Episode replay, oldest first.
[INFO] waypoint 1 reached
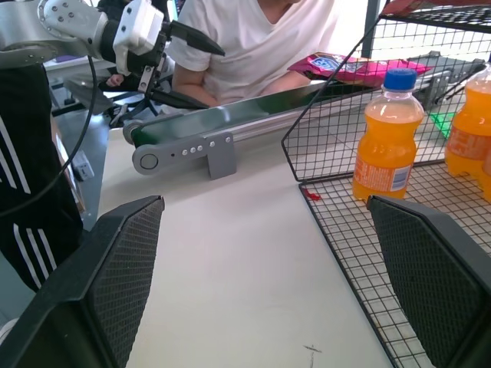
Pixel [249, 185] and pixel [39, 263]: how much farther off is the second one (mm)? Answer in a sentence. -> Measured from the camera, pixel [39, 263] sits behind pixel [249, 185] by 375mm.
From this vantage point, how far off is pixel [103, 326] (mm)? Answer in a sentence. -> Pixel [103, 326] appears at a camera distance of 59mm.
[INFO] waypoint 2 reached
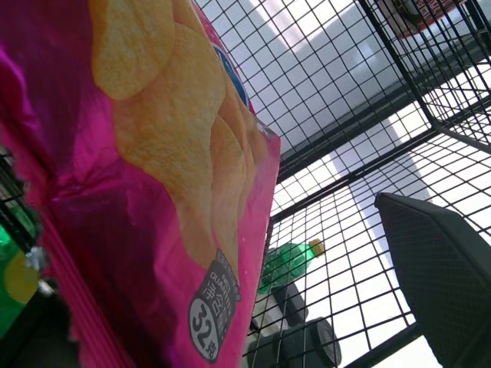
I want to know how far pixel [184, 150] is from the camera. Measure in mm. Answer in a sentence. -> Pixel [184, 150] has a depth from the camera of 79mm.
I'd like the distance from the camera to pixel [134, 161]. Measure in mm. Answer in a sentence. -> The z-distance from the camera to pixel [134, 161] is 67mm.
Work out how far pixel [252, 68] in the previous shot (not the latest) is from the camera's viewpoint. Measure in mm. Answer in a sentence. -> From where the picture was taken, pixel [252, 68] in the previous shot (not the latest) is about 849mm away.
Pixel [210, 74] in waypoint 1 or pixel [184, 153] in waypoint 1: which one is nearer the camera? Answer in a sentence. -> Weighing pixel [210, 74] in waypoint 1 against pixel [184, 153] in waypoint 1 for camera distance, the nearer is pixel [184, 153] in waypoint 1.
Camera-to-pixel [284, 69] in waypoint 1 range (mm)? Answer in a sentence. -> In camera coordinates, pixel [284, 69] in waypoint 1 has a depth of 874mm.
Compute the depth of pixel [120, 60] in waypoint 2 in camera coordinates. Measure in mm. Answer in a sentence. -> The camera sees pixel [120, 60] in waypoint 2 at a depth of 73mm.
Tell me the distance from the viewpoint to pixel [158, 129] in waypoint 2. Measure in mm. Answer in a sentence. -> Seen from the camera, pixel [158, 129] in waypoint 2 lies at a depth of 74mm.
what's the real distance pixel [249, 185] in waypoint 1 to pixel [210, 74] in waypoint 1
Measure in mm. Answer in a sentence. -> The 3D distance between pixel [249, 185] in waypoint 1 and pixel [210, 74] in waypoint 1 comes to 541mm.
